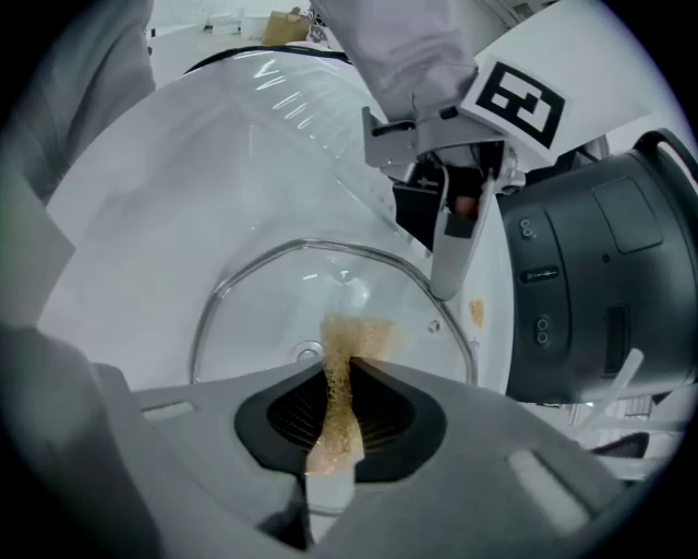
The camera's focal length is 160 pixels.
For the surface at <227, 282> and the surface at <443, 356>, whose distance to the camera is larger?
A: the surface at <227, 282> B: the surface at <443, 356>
A: the surface at <227, 282>
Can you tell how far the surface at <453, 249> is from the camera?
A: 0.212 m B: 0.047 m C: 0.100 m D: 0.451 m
C: 0.100 m
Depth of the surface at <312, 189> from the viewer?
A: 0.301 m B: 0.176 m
B: 0.176 m
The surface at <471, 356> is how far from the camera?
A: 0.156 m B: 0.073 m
A: 0.156 m
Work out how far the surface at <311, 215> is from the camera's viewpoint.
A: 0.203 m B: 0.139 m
A: 0.203 m
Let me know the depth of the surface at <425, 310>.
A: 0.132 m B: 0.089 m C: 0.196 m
C: 0.196 m
